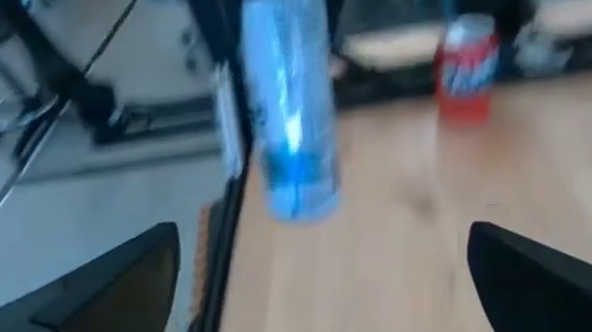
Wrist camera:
pixel (423, 85) or pixel (334, 249) in front = pixel (334, 249)
pixel (502, 303) camera range = 95 mm
pixel (342, 186) vs pixel (279, 325) farther = pixel (342, 186)
viewer distance to pixel (425, 178) = 521 mm
pixel (185, 184) depth value = 1828 mm
